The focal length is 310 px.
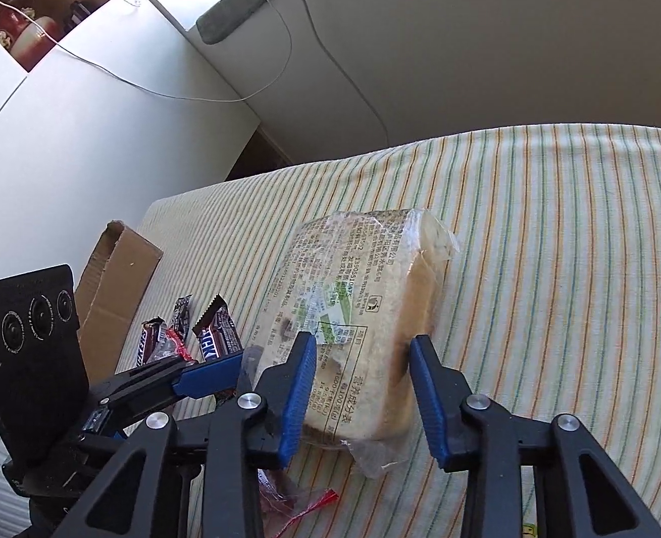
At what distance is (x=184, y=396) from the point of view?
0.154 metres

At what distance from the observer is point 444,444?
63mm

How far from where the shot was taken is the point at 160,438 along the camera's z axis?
60 mm

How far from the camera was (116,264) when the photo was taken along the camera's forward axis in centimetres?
30.5

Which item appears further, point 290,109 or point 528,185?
point 290,109

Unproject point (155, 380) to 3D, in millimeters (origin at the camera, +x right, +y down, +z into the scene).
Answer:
(-102, 64, 150)

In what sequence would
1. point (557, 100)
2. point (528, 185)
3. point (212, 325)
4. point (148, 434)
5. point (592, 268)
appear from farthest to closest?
point (557, 100), point (212, 325), point (528, 185), point (592, 268), point (148, 434)

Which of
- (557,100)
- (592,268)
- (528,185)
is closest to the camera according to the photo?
(592,268)

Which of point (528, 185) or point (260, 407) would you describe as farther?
point (528, 185)

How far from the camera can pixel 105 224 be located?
45.3 centimetres

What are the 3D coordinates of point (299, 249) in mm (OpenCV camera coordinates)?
(-16, -10, 162)

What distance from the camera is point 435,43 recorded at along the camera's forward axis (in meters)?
0.376

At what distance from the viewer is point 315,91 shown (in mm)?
563

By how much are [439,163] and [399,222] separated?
0.080 meters

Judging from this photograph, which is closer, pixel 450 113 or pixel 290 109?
pixel 450 113

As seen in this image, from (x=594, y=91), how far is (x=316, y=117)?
0.566 m

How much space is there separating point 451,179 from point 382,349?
11.7cm

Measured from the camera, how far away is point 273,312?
5.92 inches

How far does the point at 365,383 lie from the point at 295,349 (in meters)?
0.027

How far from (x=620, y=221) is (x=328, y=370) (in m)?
0.155

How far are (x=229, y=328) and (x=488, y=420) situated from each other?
18.2 cm

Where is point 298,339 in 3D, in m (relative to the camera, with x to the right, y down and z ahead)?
(-0.012, 0.026, 0.111)

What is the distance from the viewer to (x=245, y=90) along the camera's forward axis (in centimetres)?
61.9
